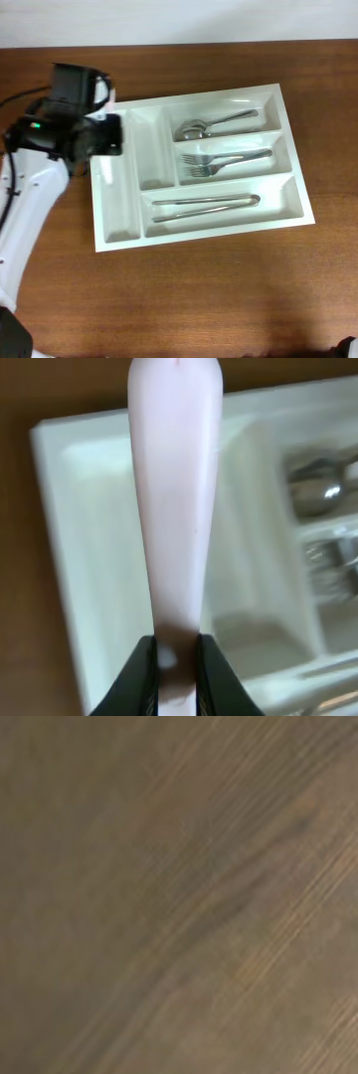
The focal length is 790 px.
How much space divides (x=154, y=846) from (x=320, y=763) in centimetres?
9.0

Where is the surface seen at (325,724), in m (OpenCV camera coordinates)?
(0.070, -0.081, 0.367)

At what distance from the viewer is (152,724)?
0.382 m

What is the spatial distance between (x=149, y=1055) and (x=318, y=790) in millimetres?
153

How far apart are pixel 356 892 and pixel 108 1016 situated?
0.445 ft

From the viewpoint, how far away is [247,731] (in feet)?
1.227

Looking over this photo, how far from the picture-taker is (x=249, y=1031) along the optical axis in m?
0.392

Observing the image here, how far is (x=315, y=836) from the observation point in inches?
14.75

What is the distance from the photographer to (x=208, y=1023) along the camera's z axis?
0.395 meters

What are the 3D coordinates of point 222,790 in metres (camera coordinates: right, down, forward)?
(0.022, -0.051, 0.380)

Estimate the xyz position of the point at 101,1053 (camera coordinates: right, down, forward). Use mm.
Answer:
(-36, 76, 406)

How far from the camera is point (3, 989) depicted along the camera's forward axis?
410mm

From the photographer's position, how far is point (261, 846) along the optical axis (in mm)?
380

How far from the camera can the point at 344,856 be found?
0.373 metres

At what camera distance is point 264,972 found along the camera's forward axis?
0.387 meters

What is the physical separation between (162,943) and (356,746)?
0.134m
